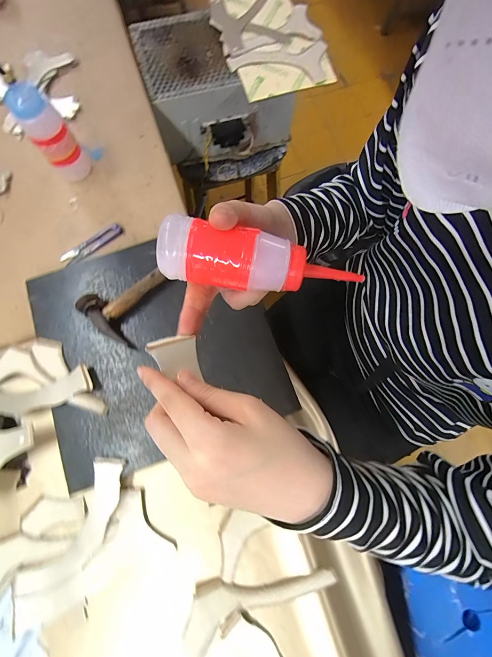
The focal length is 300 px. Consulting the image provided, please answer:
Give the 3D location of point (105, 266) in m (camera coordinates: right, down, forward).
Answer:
(-0.200, -0.088, 0.428)

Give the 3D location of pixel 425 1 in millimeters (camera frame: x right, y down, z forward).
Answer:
(835, -1525, 1398)

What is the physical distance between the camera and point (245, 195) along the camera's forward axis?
3.943 feet

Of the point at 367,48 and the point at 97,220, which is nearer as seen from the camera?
the point at 97,220

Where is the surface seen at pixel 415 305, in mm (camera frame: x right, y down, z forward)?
(184, -25, 325)

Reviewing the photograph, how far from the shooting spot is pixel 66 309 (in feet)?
1.361

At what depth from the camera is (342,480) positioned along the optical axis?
0.192 m

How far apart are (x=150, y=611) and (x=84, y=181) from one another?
0.601 m

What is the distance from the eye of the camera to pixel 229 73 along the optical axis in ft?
1.880

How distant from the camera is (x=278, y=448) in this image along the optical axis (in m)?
0.184

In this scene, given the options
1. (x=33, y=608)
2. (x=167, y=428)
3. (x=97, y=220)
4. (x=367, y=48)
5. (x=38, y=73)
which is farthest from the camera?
(x=367, y=48)

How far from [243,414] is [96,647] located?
37.7cm

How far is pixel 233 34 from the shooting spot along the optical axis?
0.588 metres

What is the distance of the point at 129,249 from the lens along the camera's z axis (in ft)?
1.446

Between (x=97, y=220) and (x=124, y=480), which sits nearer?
(x=124, y=480)

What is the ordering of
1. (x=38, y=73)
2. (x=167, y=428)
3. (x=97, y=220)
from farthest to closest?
1. (x=38, y=73)
2. (x=97, y=220)
3. (x=167, y=428)

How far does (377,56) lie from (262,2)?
124.4 centimetres

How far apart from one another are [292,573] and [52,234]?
58.1 centimetres

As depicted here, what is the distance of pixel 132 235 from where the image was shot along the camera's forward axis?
1.537ft

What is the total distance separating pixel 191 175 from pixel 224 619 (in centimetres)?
79.5

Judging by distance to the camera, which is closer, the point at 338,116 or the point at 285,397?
the point at 285,397

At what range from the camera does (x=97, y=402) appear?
14.91 inches

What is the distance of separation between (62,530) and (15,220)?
0.454 metres
